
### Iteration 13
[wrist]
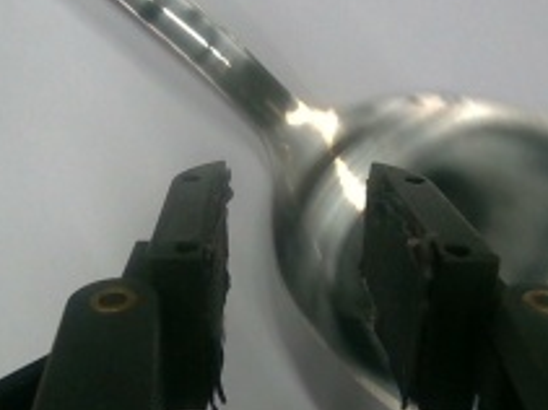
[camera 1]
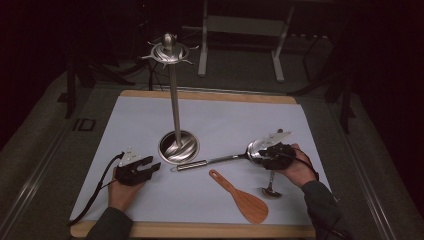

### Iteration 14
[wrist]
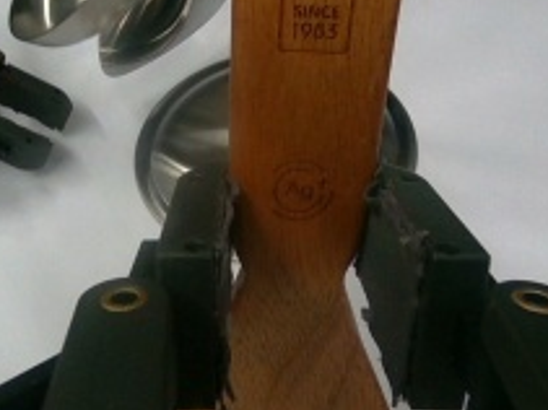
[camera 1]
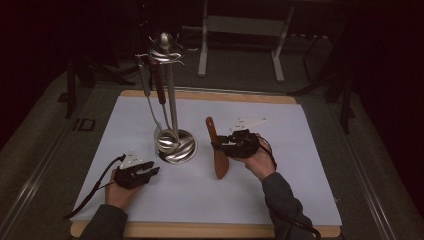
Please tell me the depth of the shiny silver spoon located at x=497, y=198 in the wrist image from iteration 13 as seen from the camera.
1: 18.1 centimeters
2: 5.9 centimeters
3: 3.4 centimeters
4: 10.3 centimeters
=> 1
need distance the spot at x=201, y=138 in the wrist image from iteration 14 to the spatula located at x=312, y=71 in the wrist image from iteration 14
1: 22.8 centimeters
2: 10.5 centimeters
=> 1
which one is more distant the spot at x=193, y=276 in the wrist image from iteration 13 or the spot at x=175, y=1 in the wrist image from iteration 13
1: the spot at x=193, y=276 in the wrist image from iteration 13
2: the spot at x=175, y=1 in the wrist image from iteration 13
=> 2
